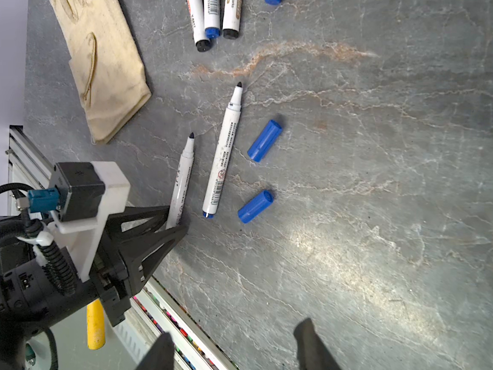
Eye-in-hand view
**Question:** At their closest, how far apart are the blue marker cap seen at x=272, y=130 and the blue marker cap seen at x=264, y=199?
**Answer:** 25 mm.

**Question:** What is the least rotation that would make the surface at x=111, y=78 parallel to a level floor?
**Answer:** 1°.

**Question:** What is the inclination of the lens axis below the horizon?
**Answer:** 55°.

